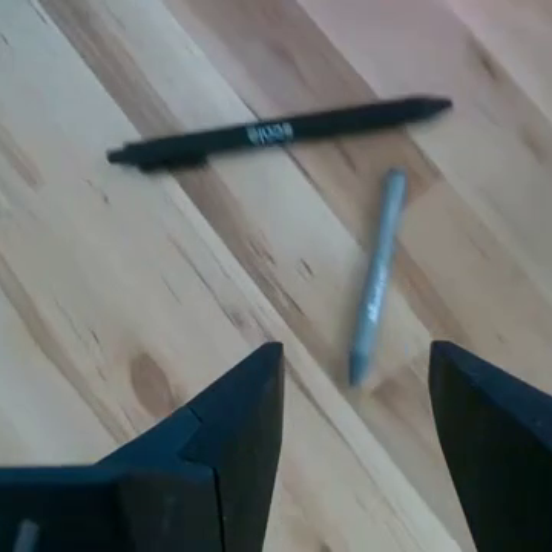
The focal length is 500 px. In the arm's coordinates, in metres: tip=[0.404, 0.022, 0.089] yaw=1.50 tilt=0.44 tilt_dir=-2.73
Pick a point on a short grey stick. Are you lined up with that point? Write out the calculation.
Short grey stick: pixel (371, 276)
Going straight down, the gripper lands at: (392, 329)
Offset right in the image ≈ -0.008 m
Offset up in the image ≈ 0.020 m
Image right, in the arm's axes = (cos(yaw), sin(yaw)) = (cos(1.50), sin(1.50)) = (0.071, 0.997)
Image up, in the arm's axes = (-sin(yaw), cos(yaw)) = (-0.997, 0.071)
Move = offset right * image right + offset up * image up = -0.008 * (0.071, 0.997) + 0.020 * (-0.997, 0.071) = (-0.021, -0.007) m
Goal = tip + move = (0.404, 0.022) + (-0.021, -0.007) = (0.383, 0.015) m
Length of the move = sqrt((-0.021)^2 + (-0.007)^2) = 0.022 m
Lined up (within 0.02 m)? 0.022 >= 0.02, so no
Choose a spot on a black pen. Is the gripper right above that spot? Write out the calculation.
Black pen: pixel (278, 129)
Going straight down, the gripper lands at: (392, 329)
Offset right in the image ≈ -0.046 m
Offset up in the image ≈ 0.081 m
Image right, in the arm's axes = (cos(yaw), sin(yaw)) = (cos(1.50), sin(1.50)) = (0.071, 0.997)
Image up, in the arm's axes = (-sin(yaw), cos(yaw)) = (-0.997, 0.071)
Move = offset right * image right + offset up * image up = -0.046 * (0.071, 0.997) + 0.081 * (-0.997, 0.071) = (-0.084, -0.040) m
Goal = tip + move = (0.404, 0.022) + (-0.084, -0.040) = (0.320, -0.018) m
Length of the move = sqrt((-0.084)^2 + (-0.040)^2) = 0.093 m
Lined up (within 0.02 m)? 0.093 >= 0.02, so no
